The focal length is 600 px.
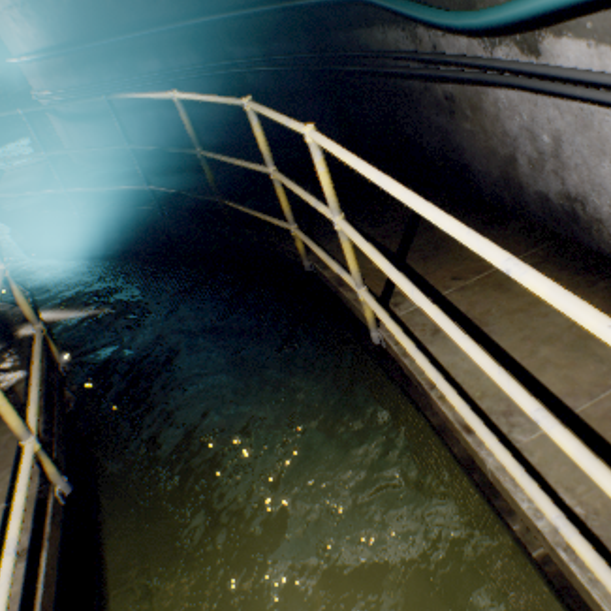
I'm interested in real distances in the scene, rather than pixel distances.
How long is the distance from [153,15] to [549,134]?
5263 millimetres

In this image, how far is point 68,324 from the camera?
741 centimetres

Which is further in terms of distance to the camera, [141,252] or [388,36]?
[141,252]

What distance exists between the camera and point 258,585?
3.67m

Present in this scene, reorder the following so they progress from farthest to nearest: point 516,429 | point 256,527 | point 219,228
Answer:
point 219,228 > point 256,527 > point 516,429

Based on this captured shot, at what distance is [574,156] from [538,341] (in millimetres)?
1125

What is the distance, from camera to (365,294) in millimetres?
3363

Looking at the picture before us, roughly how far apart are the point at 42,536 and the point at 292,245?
256 centimetres

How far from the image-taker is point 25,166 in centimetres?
1077

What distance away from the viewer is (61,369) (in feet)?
14.7

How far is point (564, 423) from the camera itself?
249 centimetres

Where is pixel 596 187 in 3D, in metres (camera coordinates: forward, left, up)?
(3.12, -1.65, 0.67)

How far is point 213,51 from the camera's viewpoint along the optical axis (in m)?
6.76

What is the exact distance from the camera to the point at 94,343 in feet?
22.4

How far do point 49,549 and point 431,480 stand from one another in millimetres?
1935

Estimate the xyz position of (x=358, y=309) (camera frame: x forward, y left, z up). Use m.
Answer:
(3.81, -0.35, -0.01)

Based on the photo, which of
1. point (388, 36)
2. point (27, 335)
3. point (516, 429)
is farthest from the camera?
point (27, 335)

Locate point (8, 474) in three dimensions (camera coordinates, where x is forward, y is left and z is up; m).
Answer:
(3.61, 1.49, -0.85)

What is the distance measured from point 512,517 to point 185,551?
6.77ft

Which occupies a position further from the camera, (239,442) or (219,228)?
(219,228)

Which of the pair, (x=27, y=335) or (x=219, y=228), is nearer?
(x=27, y=335)

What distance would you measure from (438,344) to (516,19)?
1782 mm

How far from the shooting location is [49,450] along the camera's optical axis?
12.0 ft
